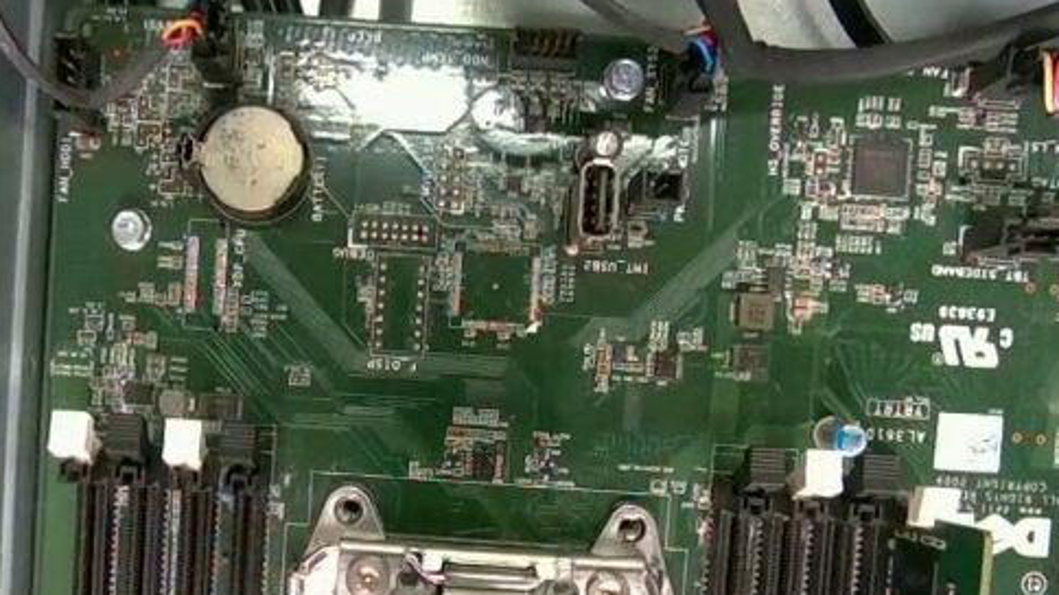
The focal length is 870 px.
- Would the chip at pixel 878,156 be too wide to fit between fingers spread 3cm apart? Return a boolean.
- False
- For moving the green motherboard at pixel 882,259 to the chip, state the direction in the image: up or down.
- Up.
